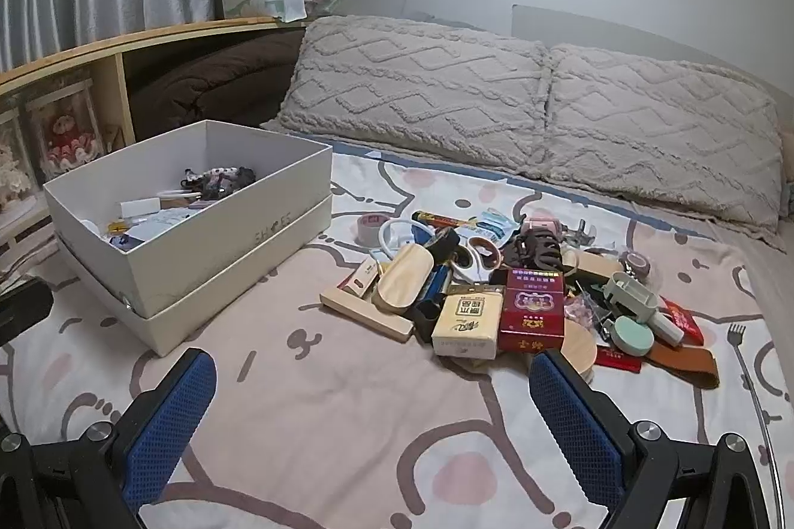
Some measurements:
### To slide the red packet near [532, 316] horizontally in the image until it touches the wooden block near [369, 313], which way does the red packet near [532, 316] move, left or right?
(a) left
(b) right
a

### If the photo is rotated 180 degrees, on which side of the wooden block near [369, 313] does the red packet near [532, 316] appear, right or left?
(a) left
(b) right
a

